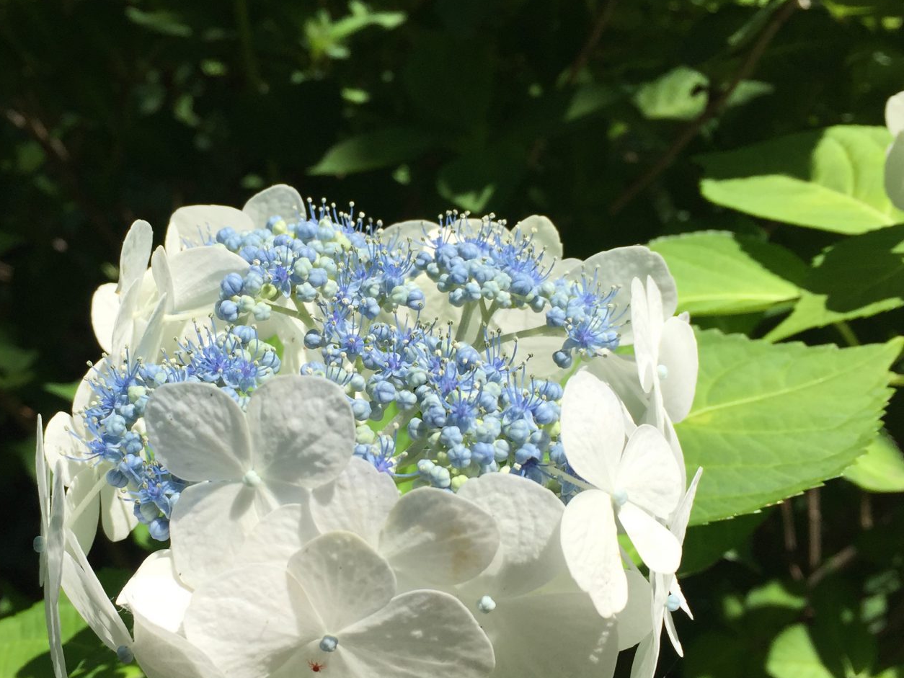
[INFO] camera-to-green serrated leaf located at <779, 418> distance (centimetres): 30.0
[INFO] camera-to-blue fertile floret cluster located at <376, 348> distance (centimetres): 25.7
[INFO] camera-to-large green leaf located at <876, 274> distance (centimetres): 34.1
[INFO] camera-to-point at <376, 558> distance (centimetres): 21.5
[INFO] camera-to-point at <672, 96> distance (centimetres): 47.1
